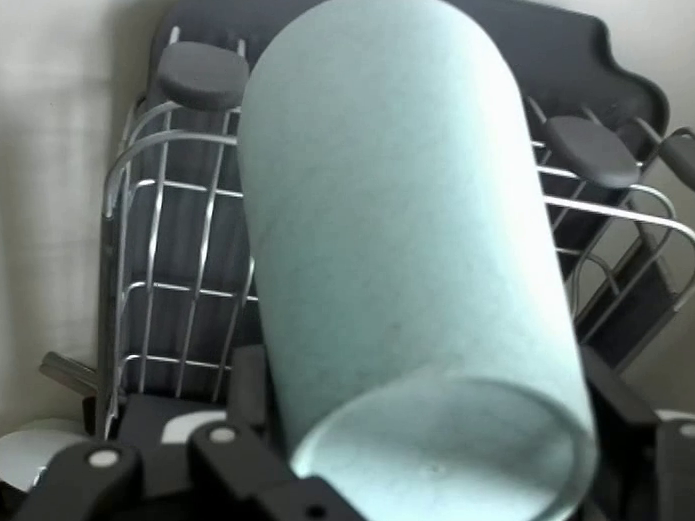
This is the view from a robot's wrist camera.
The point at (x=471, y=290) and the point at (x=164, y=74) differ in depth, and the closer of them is the point at (x=471, y=290).
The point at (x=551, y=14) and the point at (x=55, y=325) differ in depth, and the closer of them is the point at (x=551, y=14).
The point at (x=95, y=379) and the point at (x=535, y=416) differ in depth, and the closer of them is the point at (x=535, y=416).
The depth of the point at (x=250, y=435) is 11.9 cm.
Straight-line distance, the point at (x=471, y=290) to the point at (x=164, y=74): 20.9 cm.
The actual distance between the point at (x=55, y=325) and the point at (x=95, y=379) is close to 8.0 cm.
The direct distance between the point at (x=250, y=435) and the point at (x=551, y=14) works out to 36.2 cm.
